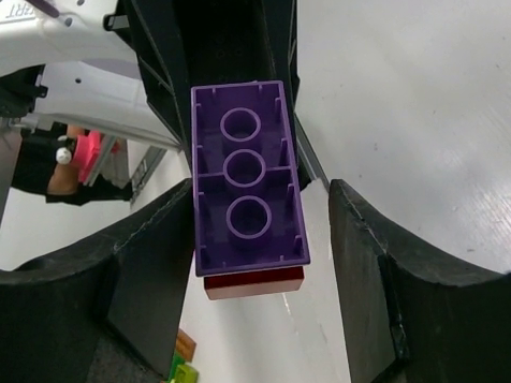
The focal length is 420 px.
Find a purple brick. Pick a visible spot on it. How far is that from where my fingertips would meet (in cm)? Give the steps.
Where the fingertips would meet: pixel (263, 185), depth: about 14.9 cm
Purple brick: pixel (247, 202), depth: about 12.5 cm
Ahead = object depth - fingertip depth = 12.5 - 14.9 = -2.4 cm
Right of the fingertips: about -0.4 cm
Down from the fingertips: about 0.2 cm
Distance = sqrt(ahead^2 + right^2 + down^2) = sqrt((-2.4)^2 + (-0.4)^2 + 0.2^2) = 2.4 cm
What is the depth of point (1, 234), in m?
2.246
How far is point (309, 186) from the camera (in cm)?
58.1
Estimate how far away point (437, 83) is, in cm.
46.3
